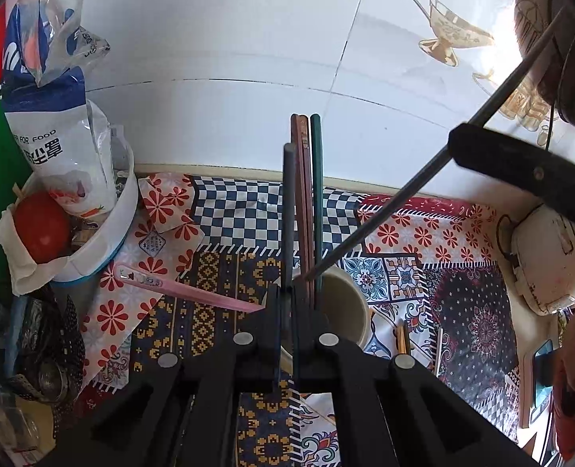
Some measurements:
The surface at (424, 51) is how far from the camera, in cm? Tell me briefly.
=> 16.3 cm, roughly.
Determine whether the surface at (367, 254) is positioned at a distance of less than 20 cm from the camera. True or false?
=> False.
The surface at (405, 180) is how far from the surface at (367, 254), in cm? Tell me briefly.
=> 12.8 cm
